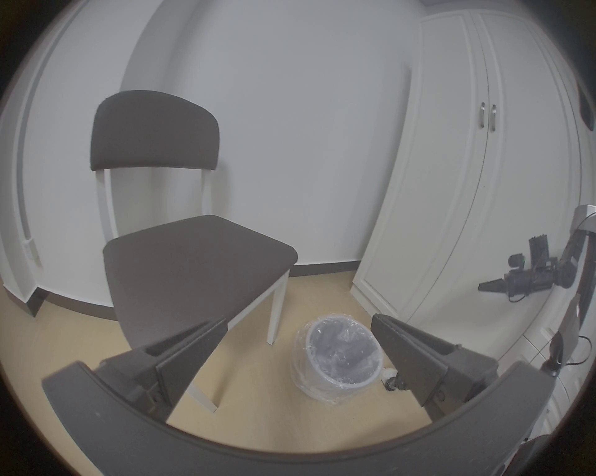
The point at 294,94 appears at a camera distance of 56.4 centimetres.
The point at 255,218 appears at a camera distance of 76.1 centimetres.
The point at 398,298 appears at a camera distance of 64.7 centimetres.
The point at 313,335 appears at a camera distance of 40.3 centimetres.
